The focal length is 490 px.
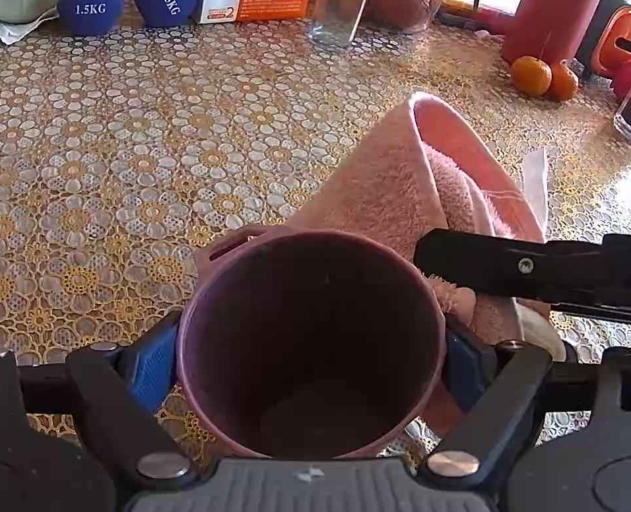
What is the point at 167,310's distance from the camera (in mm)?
254

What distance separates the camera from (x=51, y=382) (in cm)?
8.5

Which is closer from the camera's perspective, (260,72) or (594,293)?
(594,293)

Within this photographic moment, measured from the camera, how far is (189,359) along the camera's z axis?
12.3 centimetres

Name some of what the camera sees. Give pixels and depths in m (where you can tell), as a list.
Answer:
- mauve cup (311,343): 0.163 m
- towel (414,171): 0.177 m
- patterned tablecloth (117,158): 0.316 m
- glass (339,6)

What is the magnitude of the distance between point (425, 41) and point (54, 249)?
0.510 meters

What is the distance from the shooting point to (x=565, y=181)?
1.433ft

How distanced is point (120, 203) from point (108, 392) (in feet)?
0.770

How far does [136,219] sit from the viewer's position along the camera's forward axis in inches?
11.32

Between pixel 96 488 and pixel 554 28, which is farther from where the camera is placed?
pixel 554 28

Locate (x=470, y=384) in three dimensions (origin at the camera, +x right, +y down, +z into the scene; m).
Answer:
(0.036, 0.030, 0.108)

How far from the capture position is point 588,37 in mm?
609

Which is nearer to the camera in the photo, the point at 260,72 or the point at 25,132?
the point at 25,132

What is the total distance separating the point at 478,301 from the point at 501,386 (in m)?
0.076

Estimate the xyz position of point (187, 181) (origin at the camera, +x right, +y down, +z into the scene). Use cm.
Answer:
(-8.5, -4.9, 31.8)

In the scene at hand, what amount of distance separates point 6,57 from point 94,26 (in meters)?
0.090

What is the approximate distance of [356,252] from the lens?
0.140 m

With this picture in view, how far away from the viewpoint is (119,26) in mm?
435
